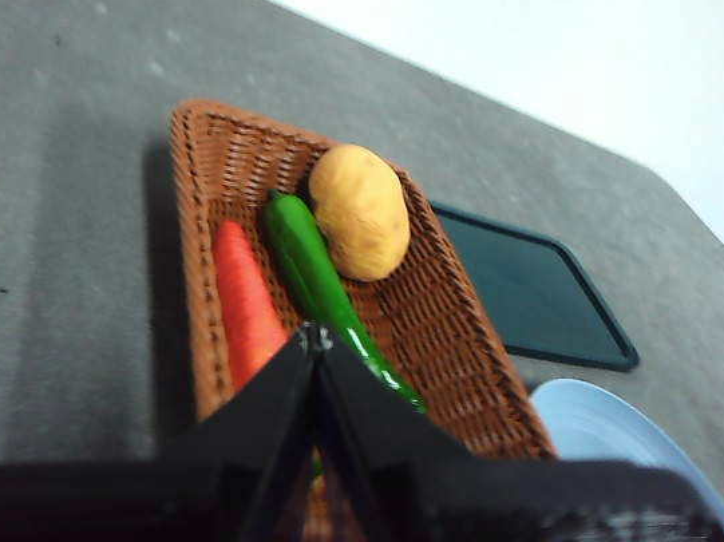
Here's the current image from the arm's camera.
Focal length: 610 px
After going 400 mm forward, am I still short of the potato?
No
Determine the left-right offset of the wicker basket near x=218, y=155 from the fingertips.
Left by 63 mm
do i go right to grab the carrot?
No
Does the TCP fall short of the green vegetable after 100 mm along its heading?
Yes
need to line the fingers up with the potato, which way, left or right?
Right
